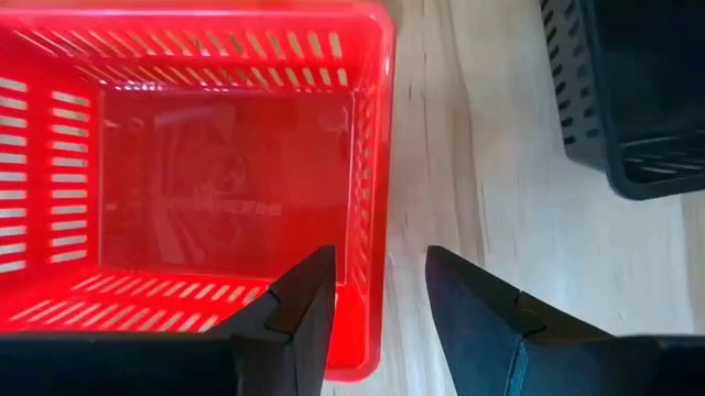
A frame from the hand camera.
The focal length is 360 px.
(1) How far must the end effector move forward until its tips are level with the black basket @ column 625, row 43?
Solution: about 6.9 centimetres
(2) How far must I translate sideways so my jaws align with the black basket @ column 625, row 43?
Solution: right 10.6 centimetres
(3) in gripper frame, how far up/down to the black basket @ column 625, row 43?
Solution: up 6.7 centimetres
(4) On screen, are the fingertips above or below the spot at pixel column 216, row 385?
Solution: above
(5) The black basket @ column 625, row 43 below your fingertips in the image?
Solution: no
